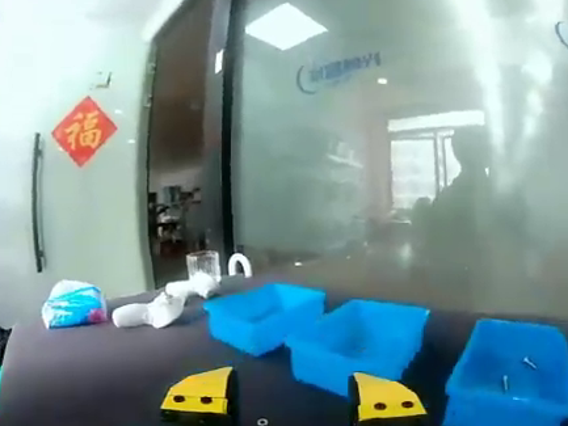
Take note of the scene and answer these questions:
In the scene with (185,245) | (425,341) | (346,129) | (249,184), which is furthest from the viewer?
(185,245)

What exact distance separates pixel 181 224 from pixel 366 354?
4.187ft

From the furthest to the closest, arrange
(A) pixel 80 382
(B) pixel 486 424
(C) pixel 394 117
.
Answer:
(C) pixel 394 117 > (A) pixel 80 382 > (B) pixel 486 424

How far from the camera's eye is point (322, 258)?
2.180ft

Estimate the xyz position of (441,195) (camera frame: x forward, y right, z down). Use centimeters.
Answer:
(45.9, 29.1, -3.8)

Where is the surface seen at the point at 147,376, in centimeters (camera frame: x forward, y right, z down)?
(26.3, -16.9, 19.1)

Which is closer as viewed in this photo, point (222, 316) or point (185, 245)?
point (222, 316)

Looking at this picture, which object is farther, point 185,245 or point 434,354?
point 185,245

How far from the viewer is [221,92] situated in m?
0.851

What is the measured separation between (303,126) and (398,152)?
259mm

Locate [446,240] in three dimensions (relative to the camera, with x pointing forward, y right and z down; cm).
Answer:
(45.5, 30.3, 4.5)

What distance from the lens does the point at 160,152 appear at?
1.479 metres

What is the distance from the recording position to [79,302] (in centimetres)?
39.2

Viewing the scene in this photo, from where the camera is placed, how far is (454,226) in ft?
1.454

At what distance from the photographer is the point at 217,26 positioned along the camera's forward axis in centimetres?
88.2

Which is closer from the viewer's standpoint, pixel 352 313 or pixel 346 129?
pixel 352 313

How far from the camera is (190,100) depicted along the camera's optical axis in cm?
122.8

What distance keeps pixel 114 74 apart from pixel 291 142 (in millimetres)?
1480

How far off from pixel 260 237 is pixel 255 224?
4.4cm

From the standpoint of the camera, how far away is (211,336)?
1.269 ft

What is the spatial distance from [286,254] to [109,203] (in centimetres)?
125.0

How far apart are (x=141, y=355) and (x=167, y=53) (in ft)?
5.643

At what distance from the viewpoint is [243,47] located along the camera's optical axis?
0.841 meters
